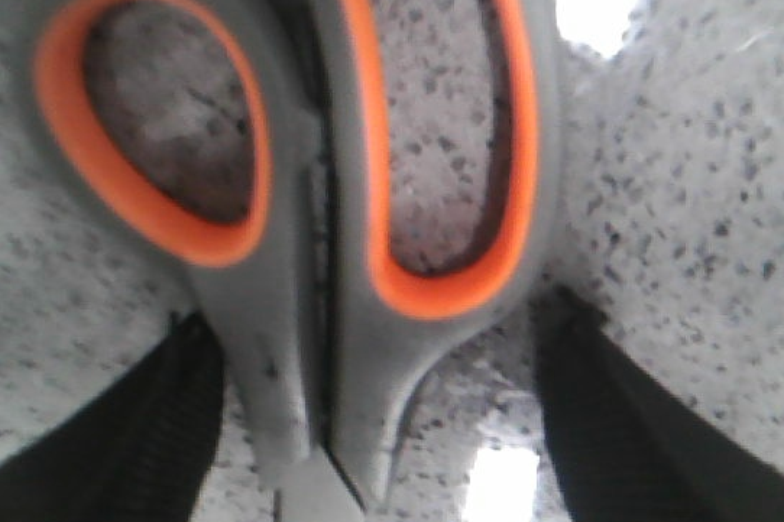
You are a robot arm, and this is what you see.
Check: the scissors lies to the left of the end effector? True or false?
true
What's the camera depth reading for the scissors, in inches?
4.8 inches
